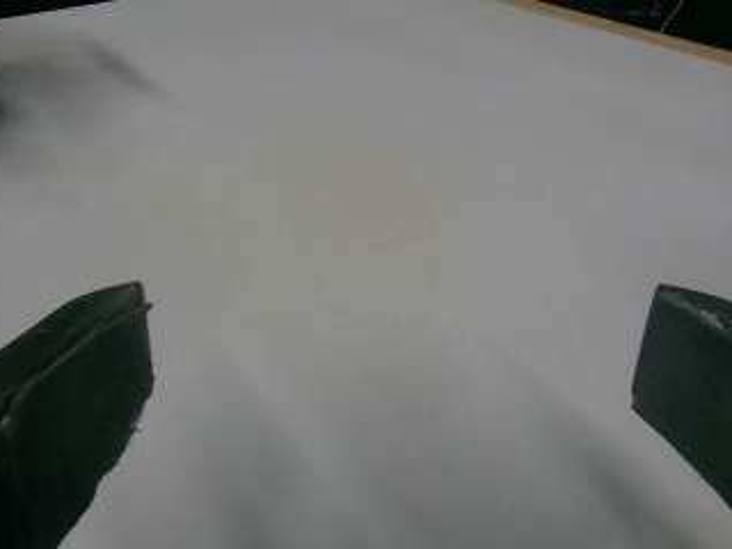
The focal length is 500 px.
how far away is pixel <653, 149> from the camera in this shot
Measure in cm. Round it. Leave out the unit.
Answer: 28
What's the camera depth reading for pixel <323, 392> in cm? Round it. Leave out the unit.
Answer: 17
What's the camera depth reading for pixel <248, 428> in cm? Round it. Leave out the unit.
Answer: 15
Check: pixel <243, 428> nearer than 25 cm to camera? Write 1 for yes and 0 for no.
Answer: 1
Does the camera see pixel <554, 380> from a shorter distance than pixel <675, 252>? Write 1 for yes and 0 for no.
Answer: 1
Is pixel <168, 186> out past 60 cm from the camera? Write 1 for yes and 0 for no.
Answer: 0
